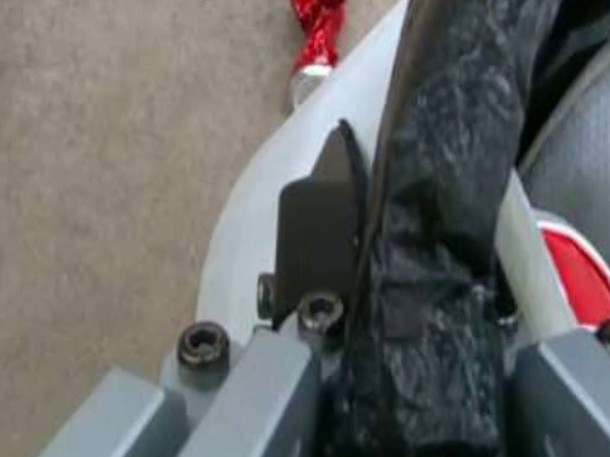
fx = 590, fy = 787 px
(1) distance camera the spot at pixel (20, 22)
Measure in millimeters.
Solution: approximately 492 millimeters
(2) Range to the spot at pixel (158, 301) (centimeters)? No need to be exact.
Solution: approximately 47 centimeters
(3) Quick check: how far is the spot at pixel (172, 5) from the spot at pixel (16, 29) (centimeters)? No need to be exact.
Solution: approximately 13 centimeters
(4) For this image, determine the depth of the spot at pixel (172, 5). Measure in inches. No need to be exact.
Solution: approximately 22 inches
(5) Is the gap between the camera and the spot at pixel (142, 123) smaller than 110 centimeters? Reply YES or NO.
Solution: YES
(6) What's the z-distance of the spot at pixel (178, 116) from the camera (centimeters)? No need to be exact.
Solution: approximately 52 centimeters
